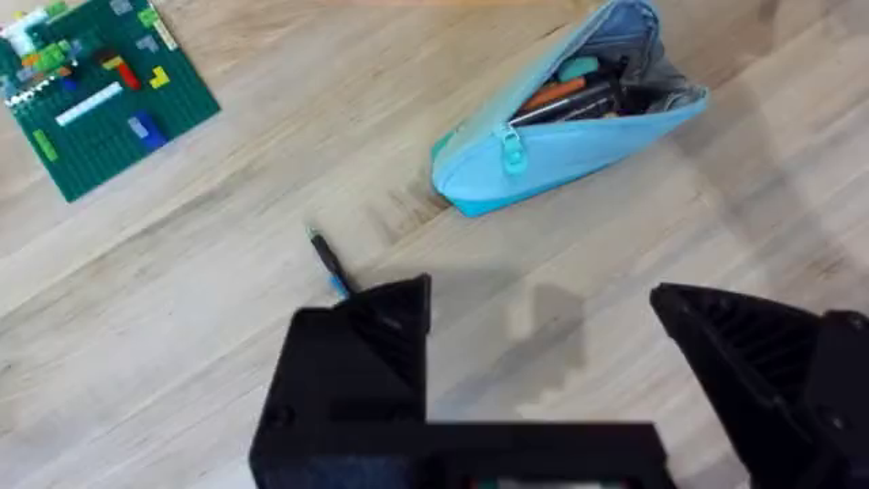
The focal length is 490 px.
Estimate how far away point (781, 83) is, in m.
0.485
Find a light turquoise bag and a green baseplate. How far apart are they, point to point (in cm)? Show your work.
Light turquoise bag: at (498, 162), depth ≈ 39.4 cm
Green baseplate: at (98, 144), depth ≈ 45.7 cm
Offset across the image ≈ 36.3 cm
Depth offset = 45.7 - 39.4 = 6.3 cm
Distance = √(offset across the image² + depth offset²) = √(36.3² + 6.3²) = 36.8 cm
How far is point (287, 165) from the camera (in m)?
0.462
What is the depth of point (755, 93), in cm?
48.3
